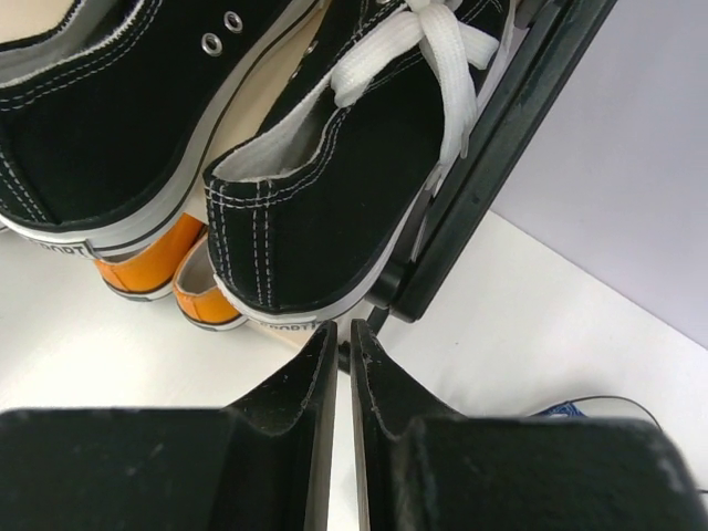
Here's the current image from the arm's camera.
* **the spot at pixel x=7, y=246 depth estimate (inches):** 15.2
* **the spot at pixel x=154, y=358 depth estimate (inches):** 14.7
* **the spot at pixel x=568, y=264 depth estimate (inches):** 18.4
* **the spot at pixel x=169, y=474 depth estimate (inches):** 1.2
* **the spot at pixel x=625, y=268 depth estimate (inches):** 17.1
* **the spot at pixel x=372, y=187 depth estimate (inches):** 5.7
